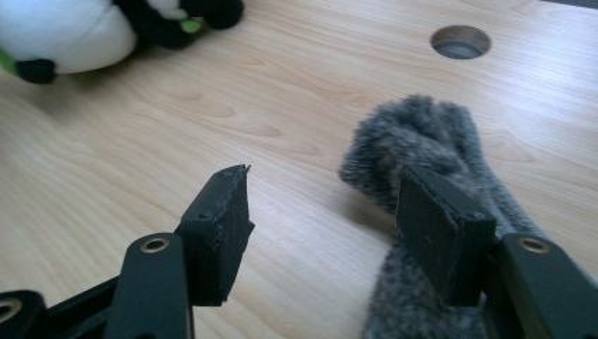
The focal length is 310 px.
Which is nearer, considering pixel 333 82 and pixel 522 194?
pixel 522 194

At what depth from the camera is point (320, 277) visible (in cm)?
17.8

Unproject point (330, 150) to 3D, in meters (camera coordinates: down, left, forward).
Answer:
(-0.014, -0.024, 0.227)

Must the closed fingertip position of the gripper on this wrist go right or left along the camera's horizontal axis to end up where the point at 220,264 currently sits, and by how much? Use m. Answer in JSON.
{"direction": "left", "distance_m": 0.027}

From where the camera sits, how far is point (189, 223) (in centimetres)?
6.9

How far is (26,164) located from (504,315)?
34.8cm

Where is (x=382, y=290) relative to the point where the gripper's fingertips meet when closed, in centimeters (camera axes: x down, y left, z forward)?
(5.7, -3.6, 4.8)

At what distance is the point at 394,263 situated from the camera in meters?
0.166

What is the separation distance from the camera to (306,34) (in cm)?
30.9

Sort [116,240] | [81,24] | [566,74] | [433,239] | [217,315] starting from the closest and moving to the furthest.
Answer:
[433,239] < [217,315] < [116,240] < [566,74] < [81,24]

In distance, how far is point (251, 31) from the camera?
32.7 cm

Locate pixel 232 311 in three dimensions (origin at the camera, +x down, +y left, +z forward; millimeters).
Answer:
(82, 38, 175)

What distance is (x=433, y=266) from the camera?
0.252 feet

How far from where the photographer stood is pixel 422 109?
17.4 centimetres

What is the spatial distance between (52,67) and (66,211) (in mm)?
138

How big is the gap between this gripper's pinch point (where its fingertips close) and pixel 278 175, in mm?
111

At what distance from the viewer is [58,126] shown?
288 millimetres

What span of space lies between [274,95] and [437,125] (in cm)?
14.2

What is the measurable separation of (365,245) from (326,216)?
30 millimetres

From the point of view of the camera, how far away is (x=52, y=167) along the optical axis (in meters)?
0.259

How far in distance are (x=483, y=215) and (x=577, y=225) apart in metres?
0.163

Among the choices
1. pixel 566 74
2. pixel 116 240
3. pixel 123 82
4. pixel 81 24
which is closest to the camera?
pixel 116 240

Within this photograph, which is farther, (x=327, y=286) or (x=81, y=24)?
(x=81, y=24)

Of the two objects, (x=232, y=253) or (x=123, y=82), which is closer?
(x=232, y=253)

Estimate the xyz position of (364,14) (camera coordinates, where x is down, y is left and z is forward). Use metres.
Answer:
(-0.159, -0.068, 0.314)

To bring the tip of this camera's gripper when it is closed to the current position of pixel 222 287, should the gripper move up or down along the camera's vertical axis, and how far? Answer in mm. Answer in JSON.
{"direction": "down", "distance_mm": 22}

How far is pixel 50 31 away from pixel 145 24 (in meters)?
0.078
